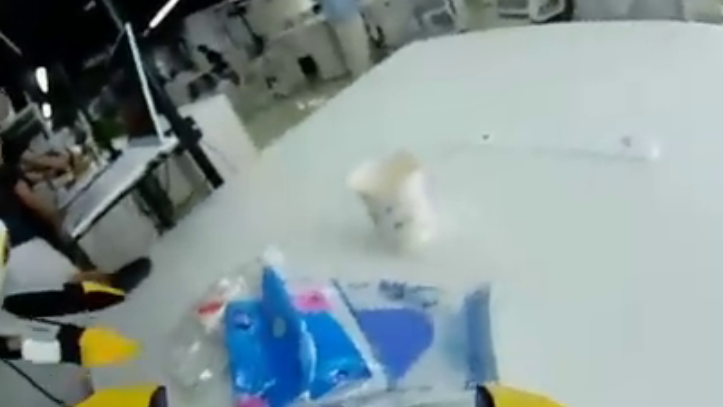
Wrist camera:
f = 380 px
Prompt: Wider than 4 centimeters? I mean the paper cup. True or false?
Response: True

Prompt: Which one is more in the foreground, the paper cup or the blue plastic tissue pack?
Response: The blue plastic tissue pack

Prompt: Can u tell how long the paper cup is
Roughly is fine.
Response: ~10 centimeters

